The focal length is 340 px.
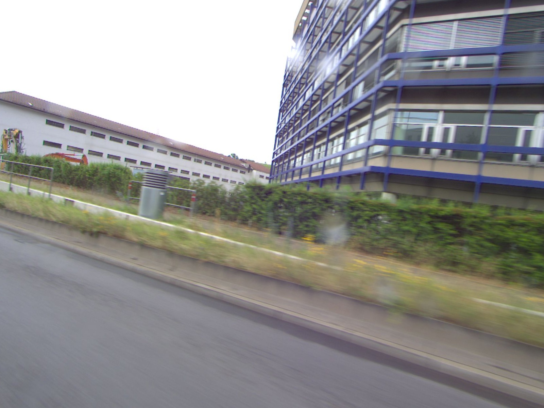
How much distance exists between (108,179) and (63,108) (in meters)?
52.7

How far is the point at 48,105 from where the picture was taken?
195ft

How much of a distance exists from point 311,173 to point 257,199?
16.2 meters

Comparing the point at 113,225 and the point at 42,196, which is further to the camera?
the point at 42,196

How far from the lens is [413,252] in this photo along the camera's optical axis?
35.6 ft

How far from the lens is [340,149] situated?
914 inches

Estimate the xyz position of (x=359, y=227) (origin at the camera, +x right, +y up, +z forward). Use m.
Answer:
(3.07, -0.80, 11.68)

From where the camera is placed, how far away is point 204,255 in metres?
6.77

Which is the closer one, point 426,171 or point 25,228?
point 25,228

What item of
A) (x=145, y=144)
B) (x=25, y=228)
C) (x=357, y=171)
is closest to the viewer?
(x=25, y=228)

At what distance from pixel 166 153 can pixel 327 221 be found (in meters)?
70.7

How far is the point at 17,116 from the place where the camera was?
52.2m

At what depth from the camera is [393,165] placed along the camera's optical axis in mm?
15749

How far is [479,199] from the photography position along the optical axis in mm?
14112

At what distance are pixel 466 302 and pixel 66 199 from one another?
46.5 feet

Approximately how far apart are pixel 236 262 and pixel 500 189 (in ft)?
41.4

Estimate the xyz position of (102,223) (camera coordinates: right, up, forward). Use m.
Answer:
(-4.21, -0.46, 8.42)

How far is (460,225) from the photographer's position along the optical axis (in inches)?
397

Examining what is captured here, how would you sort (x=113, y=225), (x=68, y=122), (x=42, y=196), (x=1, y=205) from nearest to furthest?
(x=113, y=225)
(x=1, y=205)
(x=42, y=196)
(x=68, y=122)

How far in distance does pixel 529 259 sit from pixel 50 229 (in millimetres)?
13496

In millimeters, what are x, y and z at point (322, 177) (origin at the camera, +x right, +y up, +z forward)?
(3464, 1736, 23094)

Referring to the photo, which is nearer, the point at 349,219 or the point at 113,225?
the point at 113,225

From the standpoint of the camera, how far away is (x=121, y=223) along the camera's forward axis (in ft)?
31.1
